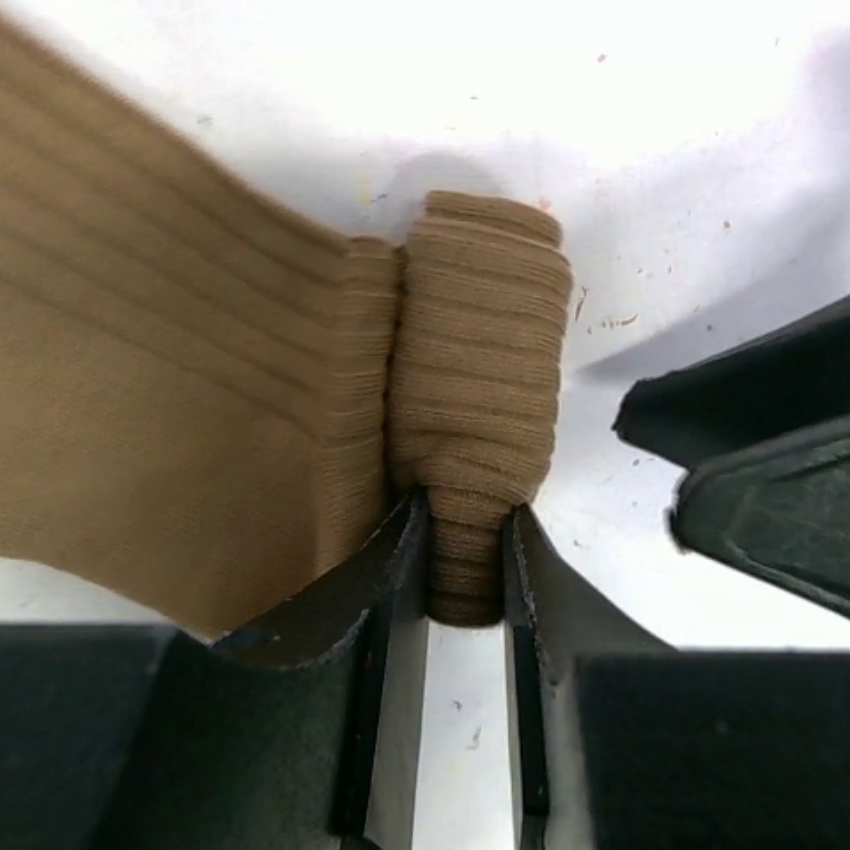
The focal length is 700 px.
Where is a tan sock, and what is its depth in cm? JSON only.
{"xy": [475, 367], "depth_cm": 13.8}
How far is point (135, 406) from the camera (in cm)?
12.2
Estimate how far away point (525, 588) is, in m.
0.09
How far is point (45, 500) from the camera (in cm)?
11.7
